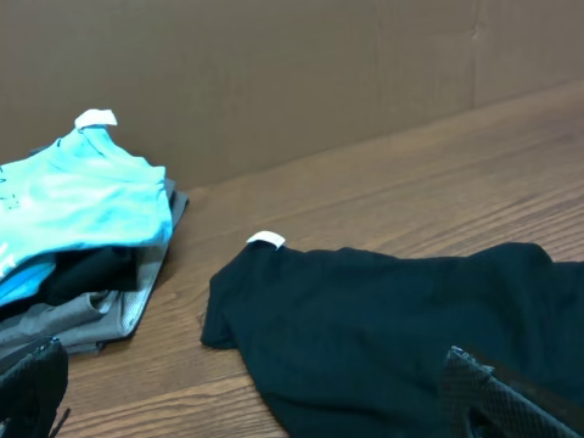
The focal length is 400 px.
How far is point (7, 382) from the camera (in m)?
0.07
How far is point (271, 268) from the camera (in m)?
0.38
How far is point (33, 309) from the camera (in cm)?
35.5
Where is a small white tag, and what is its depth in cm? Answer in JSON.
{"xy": [91, 117], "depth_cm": 45.6}
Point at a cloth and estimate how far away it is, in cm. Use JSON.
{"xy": [76, 198], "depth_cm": 38.7}
